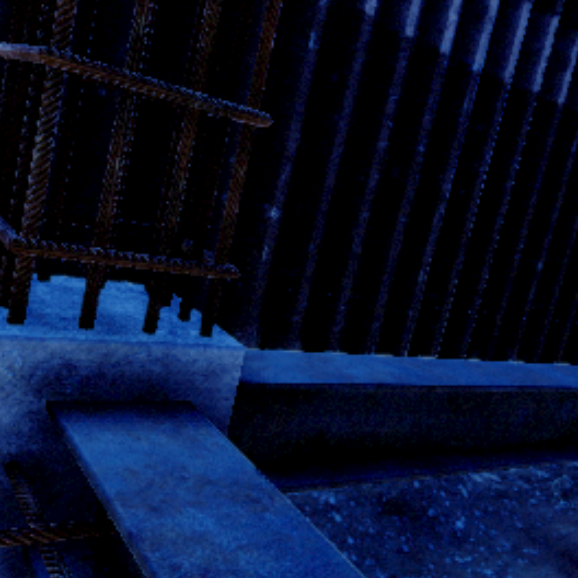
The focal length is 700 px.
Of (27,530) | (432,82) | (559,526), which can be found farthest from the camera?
(559,526)

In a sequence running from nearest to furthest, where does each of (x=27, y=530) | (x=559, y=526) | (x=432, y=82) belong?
1. (x=27, y=530)
2. (x=432, y=82)
3. (x=559, y=526)

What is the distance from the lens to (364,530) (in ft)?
25.0

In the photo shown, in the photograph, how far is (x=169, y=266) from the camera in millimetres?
1816

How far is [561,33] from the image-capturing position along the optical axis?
8169 millimetres

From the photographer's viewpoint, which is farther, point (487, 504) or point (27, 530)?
point (487, 504)

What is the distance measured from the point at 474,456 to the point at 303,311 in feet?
15.0

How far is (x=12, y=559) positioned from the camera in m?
1.80

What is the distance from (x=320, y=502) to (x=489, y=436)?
5.19 m

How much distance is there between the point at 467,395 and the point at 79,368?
1624 millimetres

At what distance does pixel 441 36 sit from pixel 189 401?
641 cm

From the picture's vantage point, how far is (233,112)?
1785 millimetres

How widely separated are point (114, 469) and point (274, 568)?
1.37 feet

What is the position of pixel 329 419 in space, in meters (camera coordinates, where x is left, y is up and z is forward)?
(-0.16, -0.46, 2.49)

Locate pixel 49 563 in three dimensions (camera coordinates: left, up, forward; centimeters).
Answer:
(42, -50, 139)

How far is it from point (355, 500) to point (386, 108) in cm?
435

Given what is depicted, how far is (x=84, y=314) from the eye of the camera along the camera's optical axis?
179 cm

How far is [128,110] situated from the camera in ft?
5.60

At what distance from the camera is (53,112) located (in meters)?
1.64

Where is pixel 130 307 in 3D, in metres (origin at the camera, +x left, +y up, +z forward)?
(0.41, -0.06, 2.10)

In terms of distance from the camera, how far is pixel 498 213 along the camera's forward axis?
27.2ft
